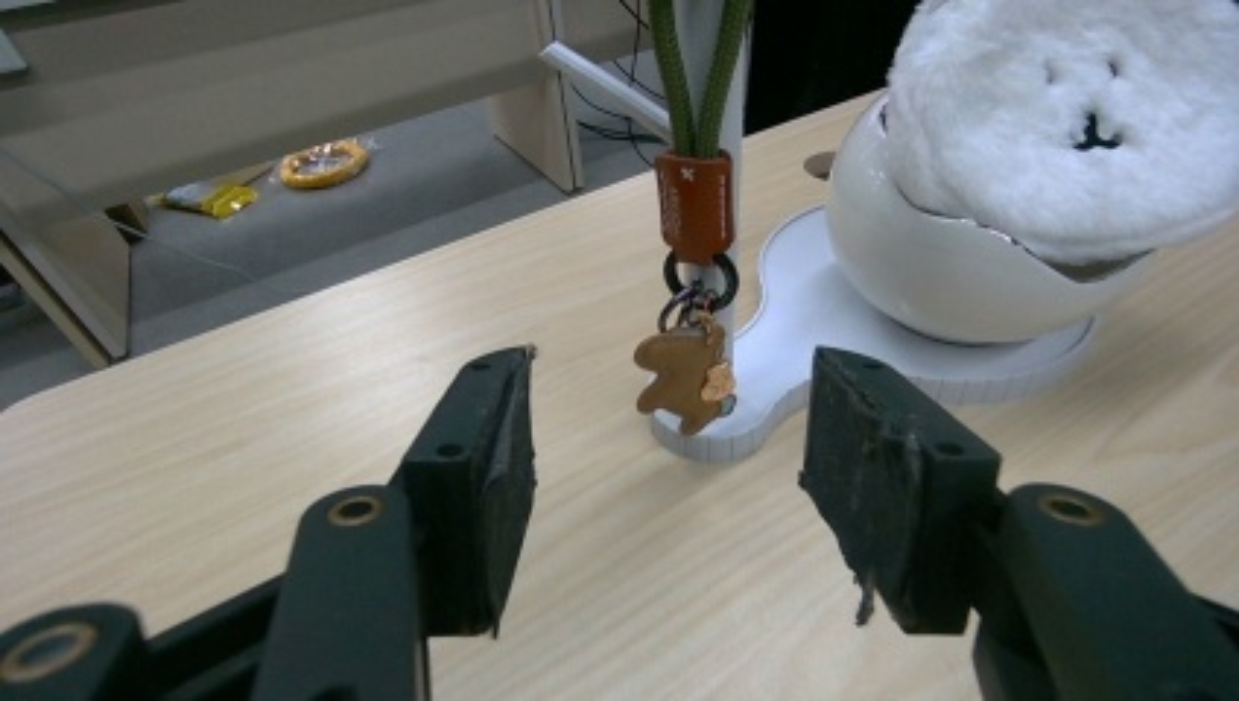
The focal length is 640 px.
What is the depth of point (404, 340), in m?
0.358
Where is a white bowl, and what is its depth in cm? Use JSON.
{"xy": [948, 276], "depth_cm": 25.1}
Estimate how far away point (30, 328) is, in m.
1.580
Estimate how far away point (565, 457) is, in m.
0.286
